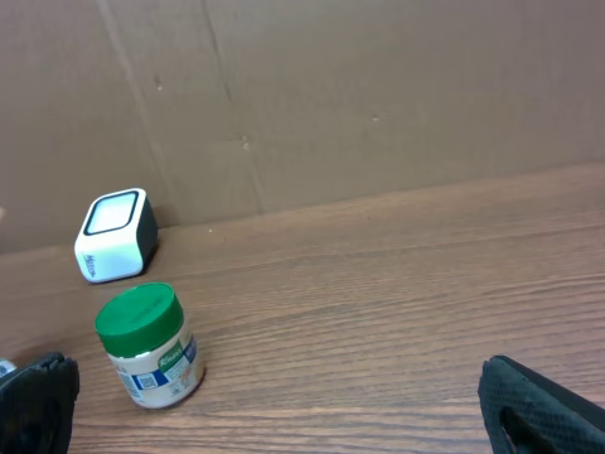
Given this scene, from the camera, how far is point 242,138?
0.603 meters

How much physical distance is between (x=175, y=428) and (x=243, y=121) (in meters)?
0.416

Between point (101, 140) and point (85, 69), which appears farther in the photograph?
point (101, 140)

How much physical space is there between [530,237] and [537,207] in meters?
0.071

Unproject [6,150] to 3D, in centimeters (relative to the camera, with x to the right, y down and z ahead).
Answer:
(-49.6, -12.8, 66.1)

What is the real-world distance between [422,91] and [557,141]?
0.195m

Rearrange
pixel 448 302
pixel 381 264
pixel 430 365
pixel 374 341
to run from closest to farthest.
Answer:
pixel 430 365 → pixel 374 341 → pixel 448 302 → pixel 381 264

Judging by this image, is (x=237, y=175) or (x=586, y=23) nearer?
(x=586, y=23)

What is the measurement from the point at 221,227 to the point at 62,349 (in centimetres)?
27.7

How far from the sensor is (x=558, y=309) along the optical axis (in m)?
0.341

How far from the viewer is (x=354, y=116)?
1.872ft

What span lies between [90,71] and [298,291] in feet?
1.472

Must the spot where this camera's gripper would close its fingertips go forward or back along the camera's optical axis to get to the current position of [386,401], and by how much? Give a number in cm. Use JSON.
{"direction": "forward", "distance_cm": 20.2}

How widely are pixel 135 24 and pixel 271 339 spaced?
0.459 meters

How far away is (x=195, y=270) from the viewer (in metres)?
0.531

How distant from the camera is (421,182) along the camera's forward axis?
604 millimetres

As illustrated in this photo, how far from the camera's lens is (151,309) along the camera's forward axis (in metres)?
0.315

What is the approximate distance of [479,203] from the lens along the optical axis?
0.526 metres

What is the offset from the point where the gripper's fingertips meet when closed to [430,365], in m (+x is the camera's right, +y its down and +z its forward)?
(0.102, 0.072, 0.224)

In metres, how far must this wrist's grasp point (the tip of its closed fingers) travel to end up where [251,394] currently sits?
0.256

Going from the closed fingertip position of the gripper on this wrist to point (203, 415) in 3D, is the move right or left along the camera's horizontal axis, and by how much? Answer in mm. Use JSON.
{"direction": "left", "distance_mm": 74}

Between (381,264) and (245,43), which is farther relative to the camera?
(245,43)

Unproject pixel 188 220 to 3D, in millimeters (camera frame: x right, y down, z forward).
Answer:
(-192, -12, 681)

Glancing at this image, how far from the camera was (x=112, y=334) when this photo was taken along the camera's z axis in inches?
11.66

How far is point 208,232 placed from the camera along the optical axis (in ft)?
2.053

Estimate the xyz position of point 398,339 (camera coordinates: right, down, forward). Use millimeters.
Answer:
(81, 95, 348)

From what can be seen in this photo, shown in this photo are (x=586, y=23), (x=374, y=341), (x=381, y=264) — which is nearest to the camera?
(x=374, y=341)
